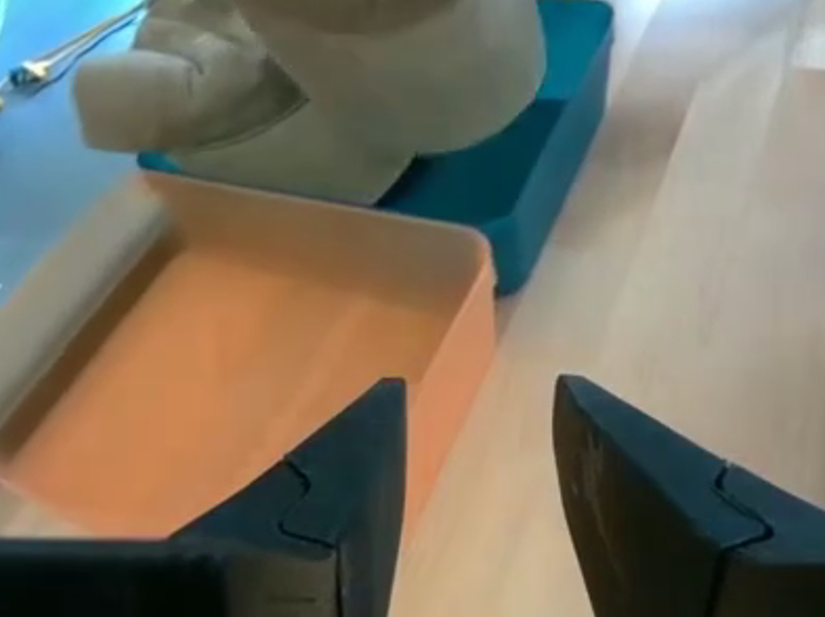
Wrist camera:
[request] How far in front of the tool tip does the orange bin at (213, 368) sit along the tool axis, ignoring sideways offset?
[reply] 25.2 centimeters.
